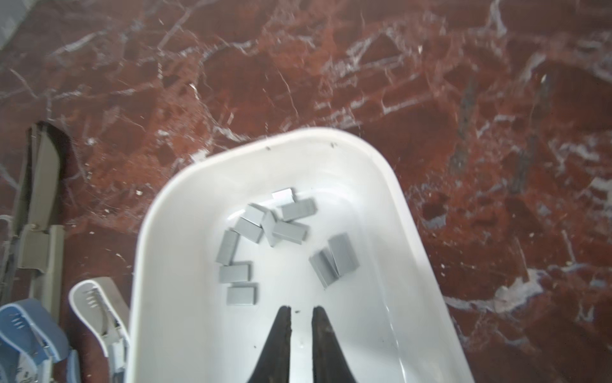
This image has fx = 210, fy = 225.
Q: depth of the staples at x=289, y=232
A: The range from the camera to the staples at x=289, y=232 is 7.0 in.
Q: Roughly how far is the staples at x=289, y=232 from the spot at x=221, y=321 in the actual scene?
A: The real-world distance between the staples at x=289, y=232 and the spot at x=221, y=321 is approximately 3.4 in.
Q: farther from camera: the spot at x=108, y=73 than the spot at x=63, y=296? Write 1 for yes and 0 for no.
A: 1
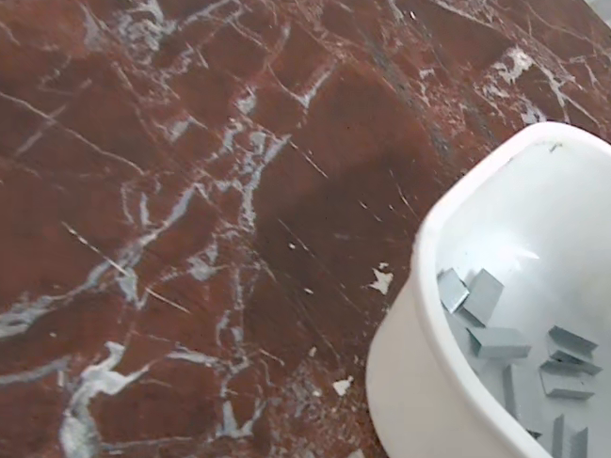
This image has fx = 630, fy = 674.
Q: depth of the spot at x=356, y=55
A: The range from the camera to the spot at x=356, y=55 is 13.3 in.
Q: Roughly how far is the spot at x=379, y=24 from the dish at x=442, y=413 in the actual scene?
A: The real-world distance between the spot at x=379, y=24 and the dish at x=442, y=413 is approximately 9.7 in.
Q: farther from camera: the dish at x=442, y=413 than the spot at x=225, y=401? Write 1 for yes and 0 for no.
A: 0
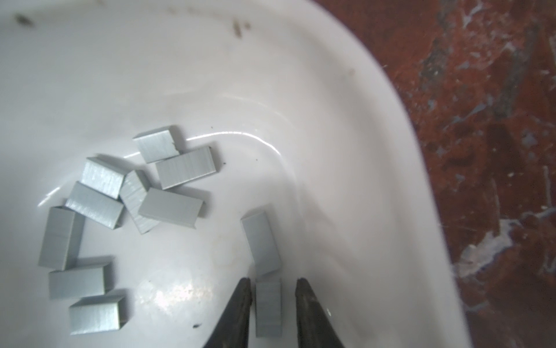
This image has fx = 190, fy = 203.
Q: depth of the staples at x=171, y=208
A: The range from the camera to the staples at x=171, y=208 is 3.7 in.
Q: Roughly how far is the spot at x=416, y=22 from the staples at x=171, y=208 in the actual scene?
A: The real-world distance between the spot at x=416, y=22 and the staples at x=171, y=208 is approximately 6.1 in.
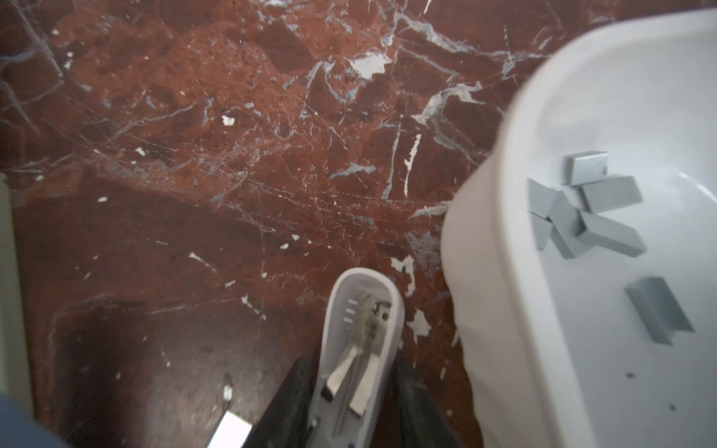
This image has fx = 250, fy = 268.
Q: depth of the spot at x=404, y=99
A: The range from the camera to the spot at x=404, y=99 is 5.2 in.
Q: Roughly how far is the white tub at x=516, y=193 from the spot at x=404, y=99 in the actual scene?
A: The real-world distance between the white tub at x=516, y=193 and the spot at x=404, y=99 is approximately 3.8 in.
